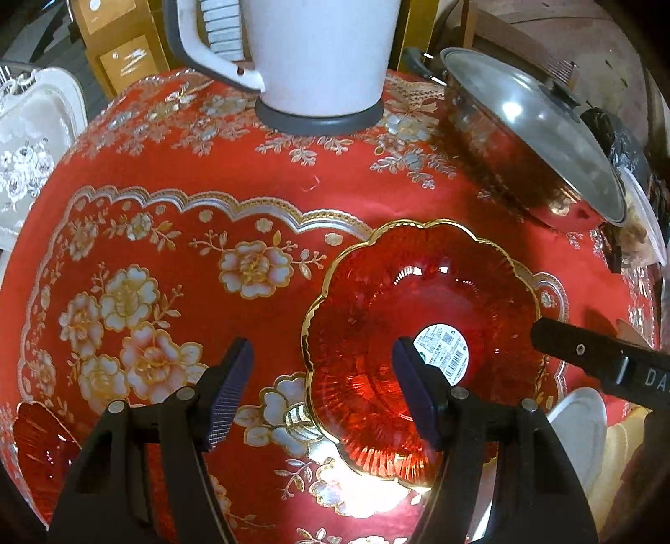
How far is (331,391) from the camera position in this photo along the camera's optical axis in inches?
4.88

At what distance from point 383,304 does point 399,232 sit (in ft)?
0.15

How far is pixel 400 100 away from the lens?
25.0 cm

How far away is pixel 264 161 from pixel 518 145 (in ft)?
0.67

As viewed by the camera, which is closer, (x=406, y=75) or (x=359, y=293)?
(x=359, y=293)

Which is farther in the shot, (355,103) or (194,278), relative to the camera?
(355,103)

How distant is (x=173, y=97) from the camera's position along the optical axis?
26.0 centimetres

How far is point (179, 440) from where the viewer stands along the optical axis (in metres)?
0.05

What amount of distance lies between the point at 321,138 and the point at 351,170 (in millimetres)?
49

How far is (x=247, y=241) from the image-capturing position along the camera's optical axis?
0.575 feet

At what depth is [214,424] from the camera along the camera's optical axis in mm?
66

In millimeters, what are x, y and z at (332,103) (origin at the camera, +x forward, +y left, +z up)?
(191, -9, 150)

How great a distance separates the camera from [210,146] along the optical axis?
21.2 cm

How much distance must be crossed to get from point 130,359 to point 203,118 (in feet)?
0.84

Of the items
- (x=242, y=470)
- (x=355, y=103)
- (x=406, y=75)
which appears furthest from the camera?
(x=406, y=75)

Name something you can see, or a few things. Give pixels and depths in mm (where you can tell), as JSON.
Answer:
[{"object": "lidded steel pan", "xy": [532, 138]}, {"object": "red glass bowl", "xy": [423, 330]}, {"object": "white kettle", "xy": [318, 55], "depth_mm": 146}, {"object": "round sticker", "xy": [447, 352], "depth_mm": 149}, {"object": "red floral tablecloth", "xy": [176, 234], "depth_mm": 177}]

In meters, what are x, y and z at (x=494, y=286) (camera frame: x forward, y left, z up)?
(0.151, -0.119, -0.008)

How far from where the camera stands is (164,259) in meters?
0.17
